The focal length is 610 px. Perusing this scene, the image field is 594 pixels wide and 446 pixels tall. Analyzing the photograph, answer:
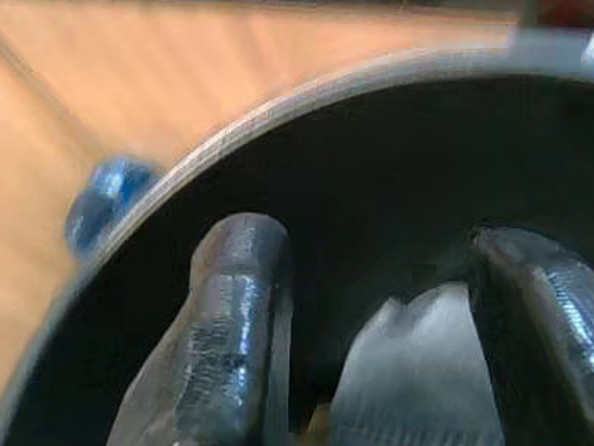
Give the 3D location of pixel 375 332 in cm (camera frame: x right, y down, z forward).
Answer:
(4.4, 6.1, 34.7)

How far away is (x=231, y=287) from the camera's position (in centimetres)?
7.3

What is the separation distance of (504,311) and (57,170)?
1052mm

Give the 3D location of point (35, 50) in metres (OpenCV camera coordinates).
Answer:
(-0.430, -0.284, 1.007)

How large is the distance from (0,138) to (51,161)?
0.08 metres

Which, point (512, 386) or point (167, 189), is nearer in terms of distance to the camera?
point (512, 386)

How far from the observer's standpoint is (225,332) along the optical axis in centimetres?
6.7

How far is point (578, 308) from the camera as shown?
0.07 m

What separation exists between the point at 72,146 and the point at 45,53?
156 mm

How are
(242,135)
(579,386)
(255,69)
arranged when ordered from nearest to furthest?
(579,386)
(242,135)
(255,69)

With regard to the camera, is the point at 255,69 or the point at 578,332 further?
the point at 255,69

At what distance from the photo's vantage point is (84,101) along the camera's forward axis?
1.05 metres

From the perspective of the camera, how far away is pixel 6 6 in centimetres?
94.1

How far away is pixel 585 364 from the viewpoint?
6.2cm

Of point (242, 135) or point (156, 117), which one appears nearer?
point (242, 135)

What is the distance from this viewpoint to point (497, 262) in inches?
3.31

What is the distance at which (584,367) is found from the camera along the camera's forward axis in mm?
61

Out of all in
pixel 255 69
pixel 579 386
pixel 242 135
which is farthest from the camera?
pixel 255 69

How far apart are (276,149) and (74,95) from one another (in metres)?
0.90

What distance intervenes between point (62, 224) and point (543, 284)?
1081 millimetres

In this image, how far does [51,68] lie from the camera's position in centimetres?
103.6

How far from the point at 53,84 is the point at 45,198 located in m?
0.20

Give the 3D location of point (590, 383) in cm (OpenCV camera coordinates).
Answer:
(2.9, 1.6, 6.0)
